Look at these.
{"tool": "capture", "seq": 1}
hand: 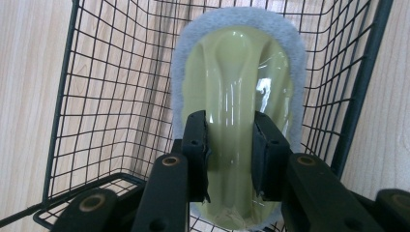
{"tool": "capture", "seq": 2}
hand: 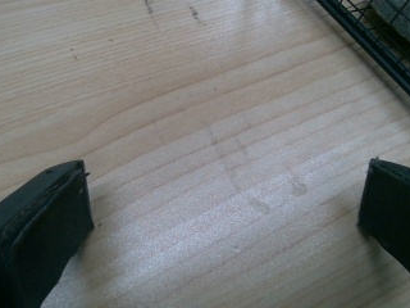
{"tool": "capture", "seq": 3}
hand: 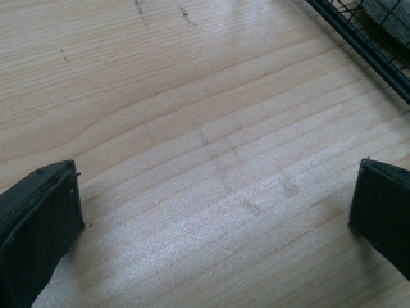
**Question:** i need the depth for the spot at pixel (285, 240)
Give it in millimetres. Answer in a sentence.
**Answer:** I'd estimate 96 millimetres.

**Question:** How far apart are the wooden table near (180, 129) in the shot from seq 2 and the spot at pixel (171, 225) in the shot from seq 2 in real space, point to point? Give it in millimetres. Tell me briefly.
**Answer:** Around 39 millimetres, point to point.

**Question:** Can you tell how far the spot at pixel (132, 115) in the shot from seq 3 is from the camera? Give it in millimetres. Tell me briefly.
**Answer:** Maybe 115 millimetres.

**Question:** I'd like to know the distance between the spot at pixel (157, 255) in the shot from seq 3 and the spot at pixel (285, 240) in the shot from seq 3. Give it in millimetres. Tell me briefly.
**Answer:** Just about 43 millimetres.

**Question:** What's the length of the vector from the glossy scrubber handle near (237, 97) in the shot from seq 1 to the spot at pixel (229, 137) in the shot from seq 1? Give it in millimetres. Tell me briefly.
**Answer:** Straight line: 17 millimetres.

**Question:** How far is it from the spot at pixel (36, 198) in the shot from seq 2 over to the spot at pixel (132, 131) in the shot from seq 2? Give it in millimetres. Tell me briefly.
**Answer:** approx 55 millimetres

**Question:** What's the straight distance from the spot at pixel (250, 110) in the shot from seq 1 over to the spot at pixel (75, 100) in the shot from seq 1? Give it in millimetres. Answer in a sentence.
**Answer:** My estimate is 208 millimetres.

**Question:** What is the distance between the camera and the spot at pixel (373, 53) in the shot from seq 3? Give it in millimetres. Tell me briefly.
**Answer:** Roughly 126 millimetres.

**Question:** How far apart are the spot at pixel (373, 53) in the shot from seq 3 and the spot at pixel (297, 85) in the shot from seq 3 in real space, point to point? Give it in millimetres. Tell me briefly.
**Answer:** Approximately 35 millimetres.

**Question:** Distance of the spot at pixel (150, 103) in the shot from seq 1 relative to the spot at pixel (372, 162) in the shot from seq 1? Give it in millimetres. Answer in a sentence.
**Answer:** My estimate is 177 millimetres.

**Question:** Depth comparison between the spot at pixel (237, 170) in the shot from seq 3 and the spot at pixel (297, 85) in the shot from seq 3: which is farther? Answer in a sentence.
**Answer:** The spot at pixel (297, 85) in the shot from seq 3 is further.

